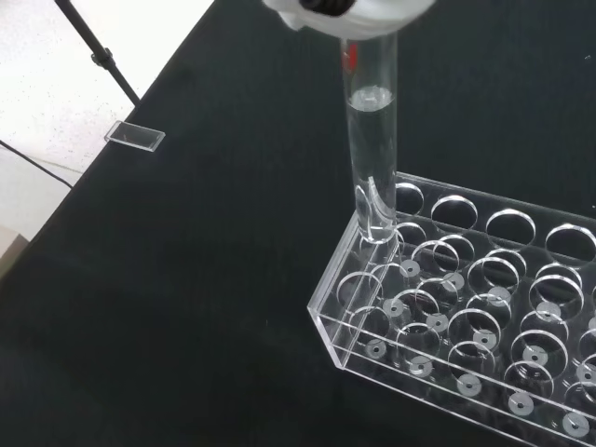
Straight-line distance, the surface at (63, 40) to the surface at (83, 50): 0.11 meters.
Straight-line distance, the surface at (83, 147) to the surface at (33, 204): 0.20 meters.
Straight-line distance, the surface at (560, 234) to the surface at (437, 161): 0.08 meters.
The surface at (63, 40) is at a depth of 1.83 meters.
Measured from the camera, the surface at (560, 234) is 0.31 meters away.
